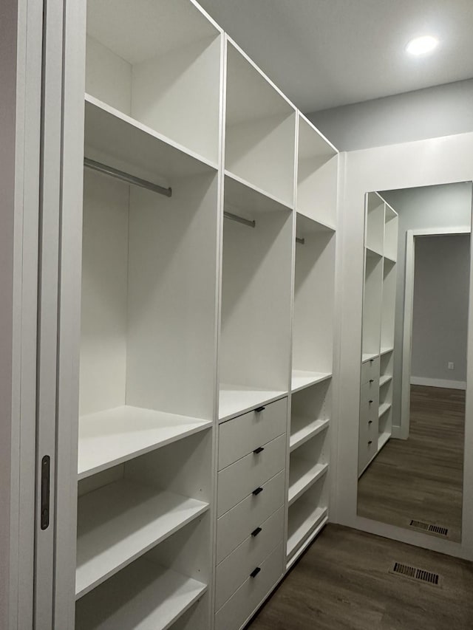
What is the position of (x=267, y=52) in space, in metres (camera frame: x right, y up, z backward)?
(0.16, 1.39, -2.39)

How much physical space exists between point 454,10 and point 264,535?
2.49 m

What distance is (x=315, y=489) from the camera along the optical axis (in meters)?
2.84

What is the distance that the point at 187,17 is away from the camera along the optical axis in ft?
4.78

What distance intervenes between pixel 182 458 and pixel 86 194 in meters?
1.02

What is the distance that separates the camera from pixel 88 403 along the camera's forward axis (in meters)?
1.65

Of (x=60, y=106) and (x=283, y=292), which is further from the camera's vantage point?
(x=283, y=292)

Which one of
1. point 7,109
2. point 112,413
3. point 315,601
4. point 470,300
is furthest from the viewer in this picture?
point 470,300

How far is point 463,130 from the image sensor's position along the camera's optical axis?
8.59 feet

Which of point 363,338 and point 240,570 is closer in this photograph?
point 240,570

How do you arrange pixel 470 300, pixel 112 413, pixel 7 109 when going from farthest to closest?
pixel 470 300 → pixel 112 413 → pixel 7 109

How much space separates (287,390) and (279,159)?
113cm

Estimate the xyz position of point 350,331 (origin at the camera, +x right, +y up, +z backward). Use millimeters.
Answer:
(719, -107, -2842)

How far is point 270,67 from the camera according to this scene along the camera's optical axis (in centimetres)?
256

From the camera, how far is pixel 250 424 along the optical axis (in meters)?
1.85

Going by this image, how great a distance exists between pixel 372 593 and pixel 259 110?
234 centimetres

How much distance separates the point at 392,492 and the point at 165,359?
181cm

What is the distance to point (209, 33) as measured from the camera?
1544mm

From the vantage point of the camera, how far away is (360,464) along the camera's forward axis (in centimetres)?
283

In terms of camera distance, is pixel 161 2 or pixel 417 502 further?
pixel 417 502

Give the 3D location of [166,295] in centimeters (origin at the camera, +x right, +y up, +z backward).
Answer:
(-26, 7, -169)

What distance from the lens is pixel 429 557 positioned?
246cm

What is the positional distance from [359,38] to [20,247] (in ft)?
6.94
